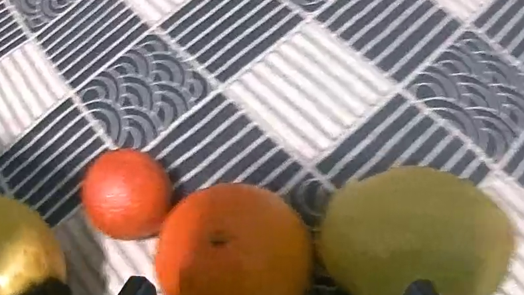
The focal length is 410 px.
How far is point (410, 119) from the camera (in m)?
0.22
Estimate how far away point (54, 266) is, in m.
0.16
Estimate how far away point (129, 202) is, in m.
0.18
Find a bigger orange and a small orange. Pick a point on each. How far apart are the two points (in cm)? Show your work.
Bigger orange: at (231, 259), depth ≈ 14.7 cm
Small orange: at (127, 194), depth ≈ 17.9 cm
Offset across the image ≈ 5.7 cm
Depth offset = 17.9 - 14.7 = 3.2 cm
Total distance = √(offset across the image² + depth offset²) = √(5.7² + 3.2²) = 6.5 cm
